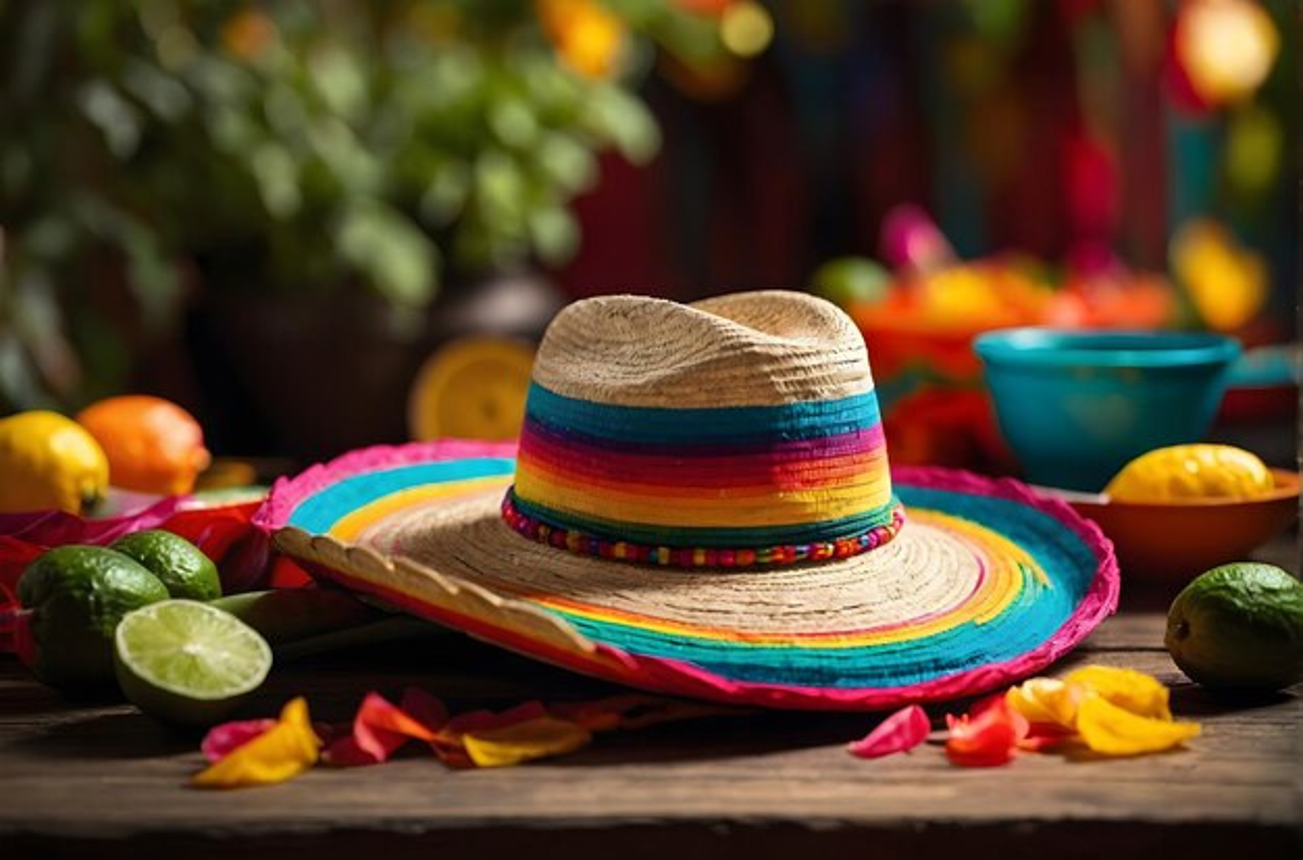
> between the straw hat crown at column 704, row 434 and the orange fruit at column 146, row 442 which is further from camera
That would be the orange fruit.
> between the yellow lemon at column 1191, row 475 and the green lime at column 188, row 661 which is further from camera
That would be the yellow lemon.
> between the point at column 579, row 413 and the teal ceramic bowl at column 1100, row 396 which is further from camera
That would be the teal ceramic bowl at column 1100, row 396.
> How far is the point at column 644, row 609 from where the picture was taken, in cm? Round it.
Maybe 106 cm.
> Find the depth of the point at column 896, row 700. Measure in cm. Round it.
The point at column 896, row 700 sits about 103 cm away.
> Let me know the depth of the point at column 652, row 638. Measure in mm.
It's about 1033 mm away.
